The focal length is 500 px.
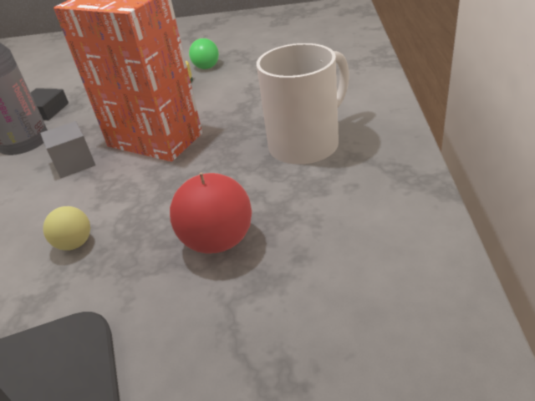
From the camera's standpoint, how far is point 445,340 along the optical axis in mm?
337

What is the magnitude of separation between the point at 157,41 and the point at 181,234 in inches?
8.09

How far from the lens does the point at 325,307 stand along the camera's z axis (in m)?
0.370

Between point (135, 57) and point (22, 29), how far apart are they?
688 millimetres

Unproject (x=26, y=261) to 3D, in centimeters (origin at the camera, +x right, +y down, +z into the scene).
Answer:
(-21.9, 5.5, 45.1)

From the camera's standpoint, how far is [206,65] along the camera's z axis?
0.708m

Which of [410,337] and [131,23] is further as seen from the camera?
[131,23]

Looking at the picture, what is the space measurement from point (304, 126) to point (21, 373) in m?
0.316

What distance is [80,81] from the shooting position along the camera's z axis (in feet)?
2.452

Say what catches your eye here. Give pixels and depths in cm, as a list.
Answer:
- cube (68, 149): 53.5 cm
- ball (66, 228): 42.9 cm

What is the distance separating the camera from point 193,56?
70.1 centimetres

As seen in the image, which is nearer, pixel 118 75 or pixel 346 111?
pixel 118 75

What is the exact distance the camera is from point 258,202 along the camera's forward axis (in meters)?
0.475

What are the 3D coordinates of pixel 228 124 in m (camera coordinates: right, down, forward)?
(-0.047, -0.091, 0.595)

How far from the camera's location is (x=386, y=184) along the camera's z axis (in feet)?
1.552

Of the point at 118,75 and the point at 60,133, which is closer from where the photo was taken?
the point at 118,75

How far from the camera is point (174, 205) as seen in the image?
40.2 centimetres

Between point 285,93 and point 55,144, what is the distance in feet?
0.829
